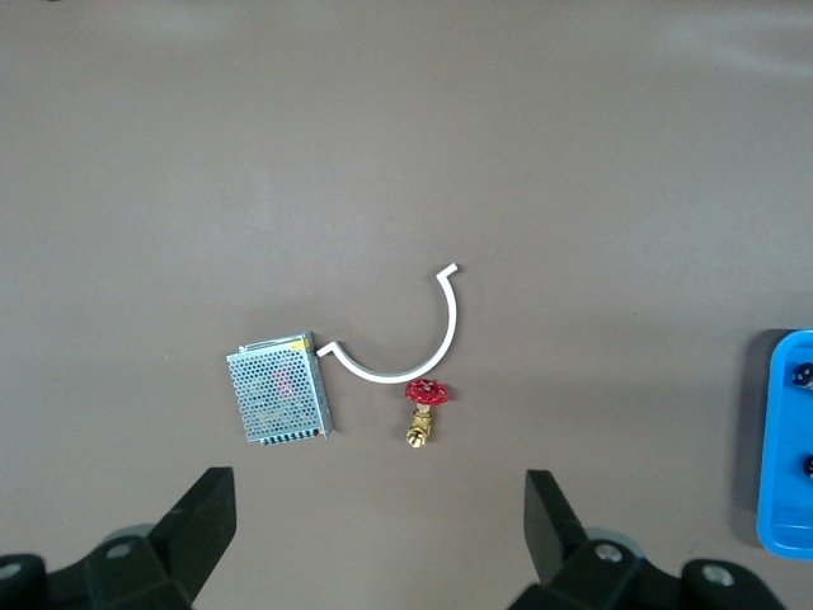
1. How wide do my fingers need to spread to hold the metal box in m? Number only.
0.106
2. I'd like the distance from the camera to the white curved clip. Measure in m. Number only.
0.599
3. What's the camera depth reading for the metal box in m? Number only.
0.591
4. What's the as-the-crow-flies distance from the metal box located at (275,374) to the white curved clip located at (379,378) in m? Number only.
0.125
